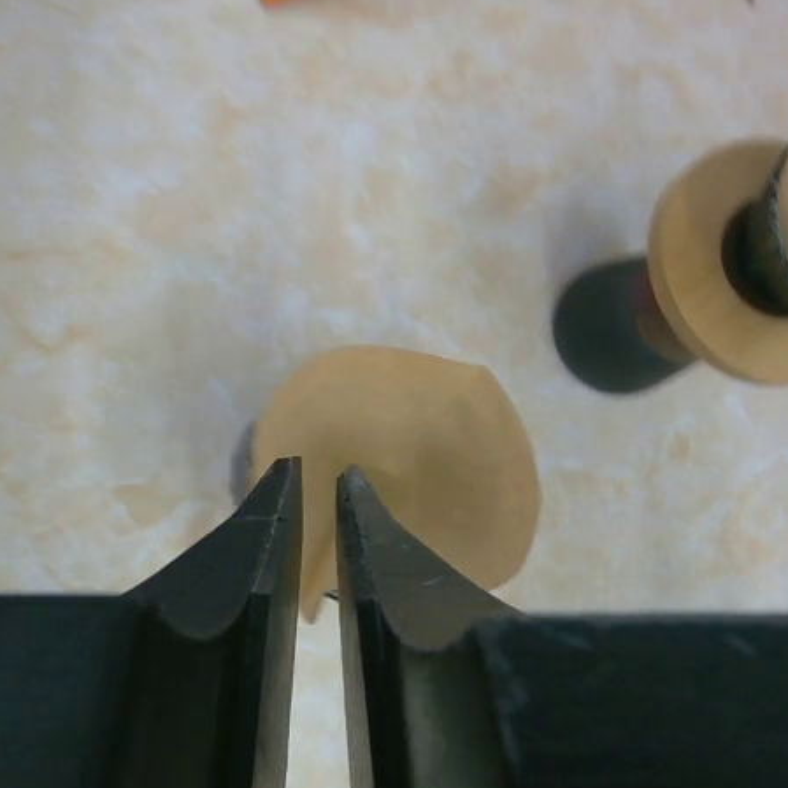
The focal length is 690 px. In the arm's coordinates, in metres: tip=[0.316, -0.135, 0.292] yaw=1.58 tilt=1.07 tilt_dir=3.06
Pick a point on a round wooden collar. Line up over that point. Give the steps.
Round wooden collar: pixel (429, 423)
Going straight down, the gripper lands at: (249, 509)
Offset right in the picture ≈ 0.057 m
Offset up in the picture ≈ 0.028 m
Picture right, in the arm's axes = (cos(yaw), sin(yaw)) = (cos(1.58), sin(1.58)) = (-0.009, 1.000)
Picture up, in the arm's axes = (-sin(yaw), cos(yaw)) = (-1.000, -0.009)
Move = offset right * picture right + offset up * picture up = 0.057 * (-0.009, 1.000) + 0.028 * (-1.000, -0.009) = (-0.029, 0.057) m
Goal = tip + move = (0.316, -0.135) + (-0.029, 0.057) = (0.287, -0.078) m
Length of the move = sqrt((-0.029)^2 + 0.057^2) = 0.064 m
Already lined up (within 0.02 m)? 0.064 >= 0.02, so no
